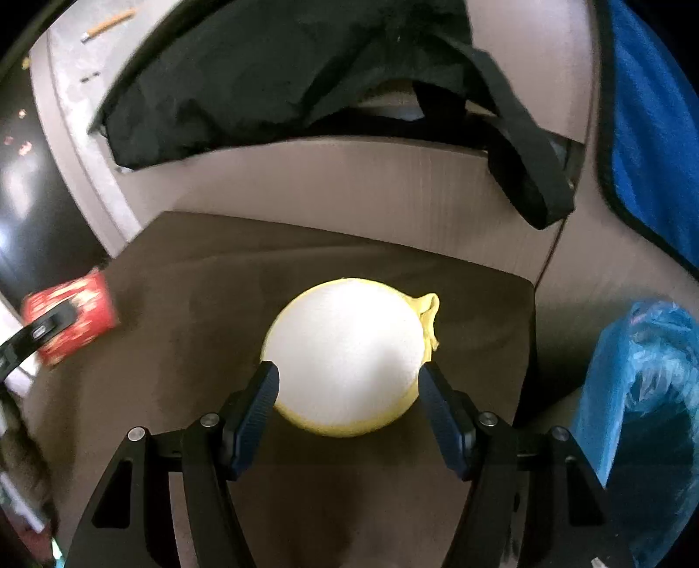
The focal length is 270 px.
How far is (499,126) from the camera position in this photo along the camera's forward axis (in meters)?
0.100

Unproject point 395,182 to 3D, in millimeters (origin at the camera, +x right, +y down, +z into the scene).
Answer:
(37, -87, 191)

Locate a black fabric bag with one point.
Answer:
[262, 79]

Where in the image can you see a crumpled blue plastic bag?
(647,393)

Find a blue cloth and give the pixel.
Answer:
(647, 131)

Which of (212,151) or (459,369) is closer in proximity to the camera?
(459,369)

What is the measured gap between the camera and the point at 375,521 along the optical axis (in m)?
0.104

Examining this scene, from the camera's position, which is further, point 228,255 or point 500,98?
point 228,255

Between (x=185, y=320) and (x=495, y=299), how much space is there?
0.265 m

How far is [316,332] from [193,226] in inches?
11.54

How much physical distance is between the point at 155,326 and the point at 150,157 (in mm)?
287

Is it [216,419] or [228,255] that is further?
[228,255]

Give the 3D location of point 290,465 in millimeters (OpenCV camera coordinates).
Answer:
(-33, 97, 131)

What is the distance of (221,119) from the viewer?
19.3 cm

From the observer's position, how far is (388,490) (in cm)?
11.5

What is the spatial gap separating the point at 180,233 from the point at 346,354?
0.326 m

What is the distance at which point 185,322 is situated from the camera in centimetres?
21.6

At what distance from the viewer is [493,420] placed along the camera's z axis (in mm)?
71

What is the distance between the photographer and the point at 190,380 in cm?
17.6

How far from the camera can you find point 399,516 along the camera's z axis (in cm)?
10.4

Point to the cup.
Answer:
(83, 315)
